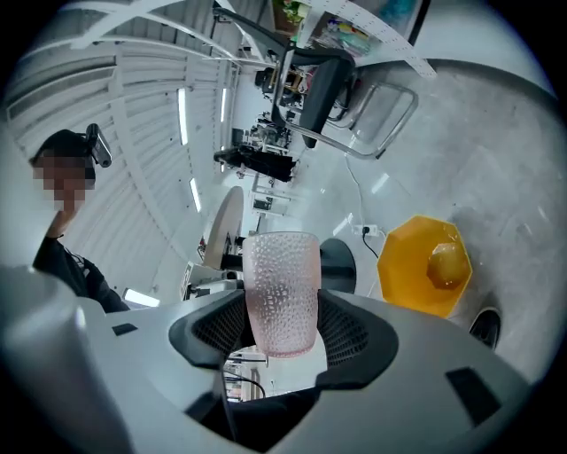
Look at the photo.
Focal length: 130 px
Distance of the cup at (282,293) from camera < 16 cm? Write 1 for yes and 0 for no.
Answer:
1
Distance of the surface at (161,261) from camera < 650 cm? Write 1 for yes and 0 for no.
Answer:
1
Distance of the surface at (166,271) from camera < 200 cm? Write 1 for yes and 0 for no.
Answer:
0
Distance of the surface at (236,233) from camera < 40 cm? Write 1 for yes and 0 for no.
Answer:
0
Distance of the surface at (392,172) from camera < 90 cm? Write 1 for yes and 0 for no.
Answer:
1
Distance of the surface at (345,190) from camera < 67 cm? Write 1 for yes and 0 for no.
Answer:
0
